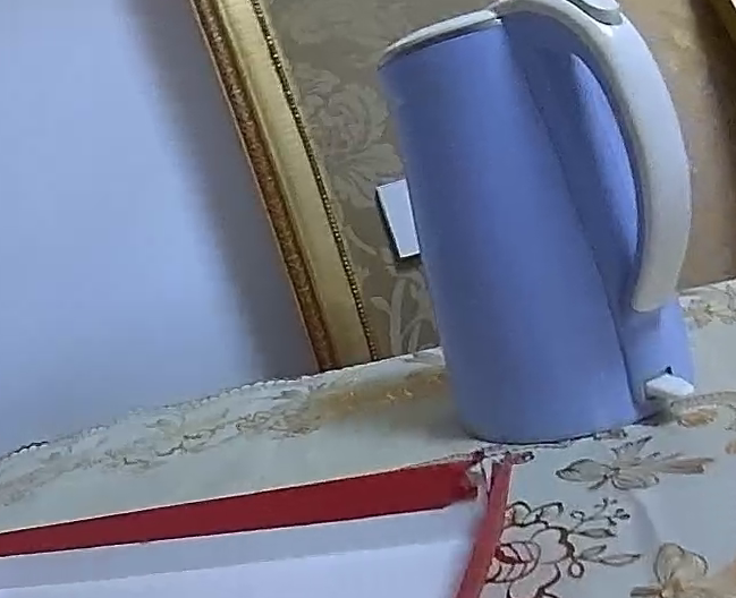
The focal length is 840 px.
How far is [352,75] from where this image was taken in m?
0.982

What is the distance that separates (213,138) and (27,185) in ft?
0.829

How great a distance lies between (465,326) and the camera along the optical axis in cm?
47.0

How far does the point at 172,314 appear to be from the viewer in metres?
1.085

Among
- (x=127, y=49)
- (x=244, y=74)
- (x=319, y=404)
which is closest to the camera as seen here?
(x=319, y=404)

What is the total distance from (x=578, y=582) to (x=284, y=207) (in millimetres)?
733

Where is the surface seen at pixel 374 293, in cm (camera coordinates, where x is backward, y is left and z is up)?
(-100.7, -0.8, 0.6)

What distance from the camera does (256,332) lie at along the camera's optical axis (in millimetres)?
1095

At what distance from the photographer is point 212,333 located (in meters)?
1.091

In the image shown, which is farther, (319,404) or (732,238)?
(732,238)

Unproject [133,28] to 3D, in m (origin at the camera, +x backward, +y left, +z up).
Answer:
(-1.043, 0.288, 0.362)

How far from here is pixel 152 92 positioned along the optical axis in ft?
3.461

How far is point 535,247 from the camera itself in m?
0.434

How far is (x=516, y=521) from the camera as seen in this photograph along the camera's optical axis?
360 millimetres

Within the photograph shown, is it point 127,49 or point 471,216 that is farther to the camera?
point 127,49

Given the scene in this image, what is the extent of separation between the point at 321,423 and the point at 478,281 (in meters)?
0.204

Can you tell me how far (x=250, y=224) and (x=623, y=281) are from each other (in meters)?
0.717

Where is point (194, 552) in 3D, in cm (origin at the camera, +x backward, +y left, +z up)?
(-39.2, 8.3, -12.2)

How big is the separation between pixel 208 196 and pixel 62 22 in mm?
309

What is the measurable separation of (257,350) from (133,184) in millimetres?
271

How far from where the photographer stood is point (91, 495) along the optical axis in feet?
1.878

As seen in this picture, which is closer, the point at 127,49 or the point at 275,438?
the point at 275,438

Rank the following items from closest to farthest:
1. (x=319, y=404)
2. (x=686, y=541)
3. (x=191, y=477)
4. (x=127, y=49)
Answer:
(x=686, y=541), (x=191, y=477), (x=319, y=404), (x=127, y=49)
